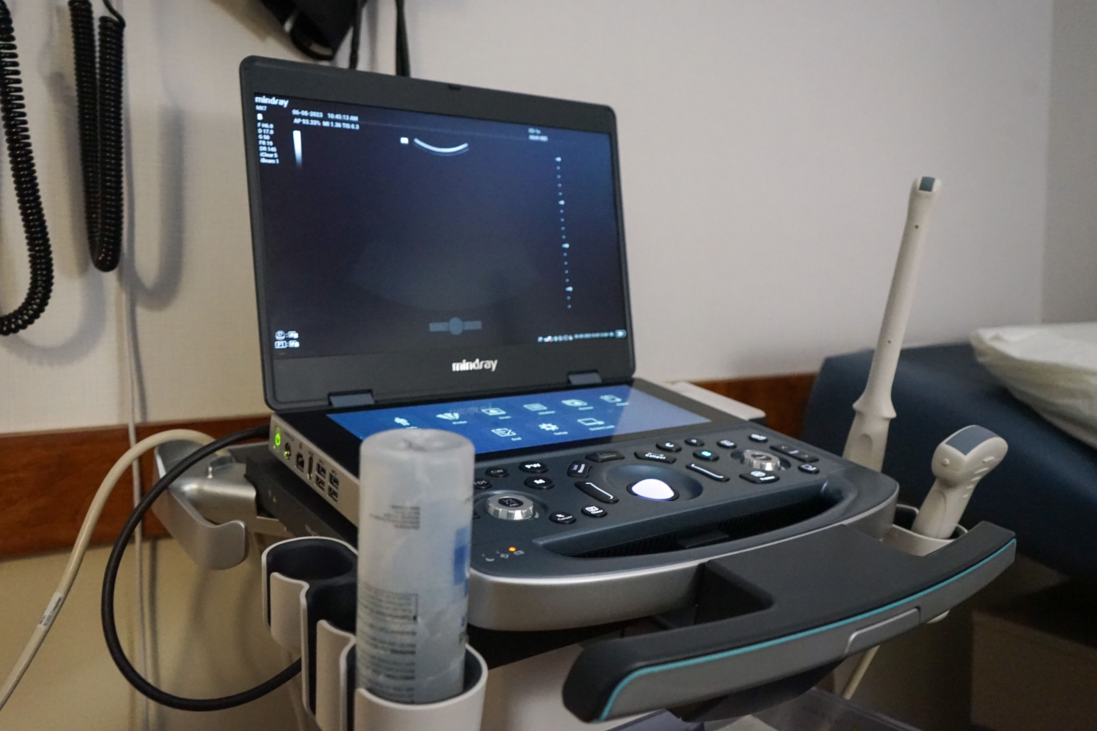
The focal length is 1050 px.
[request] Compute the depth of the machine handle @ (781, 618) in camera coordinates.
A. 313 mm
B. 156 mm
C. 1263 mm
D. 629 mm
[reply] D
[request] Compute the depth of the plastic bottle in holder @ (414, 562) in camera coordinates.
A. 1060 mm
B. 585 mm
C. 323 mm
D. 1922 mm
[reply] B
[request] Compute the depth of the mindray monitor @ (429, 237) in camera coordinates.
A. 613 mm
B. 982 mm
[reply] B
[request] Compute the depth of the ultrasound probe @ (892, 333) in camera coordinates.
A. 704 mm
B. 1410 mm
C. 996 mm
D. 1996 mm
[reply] C
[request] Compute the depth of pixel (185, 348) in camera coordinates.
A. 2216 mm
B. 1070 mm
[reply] B
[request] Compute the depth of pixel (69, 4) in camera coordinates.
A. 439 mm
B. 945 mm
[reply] B
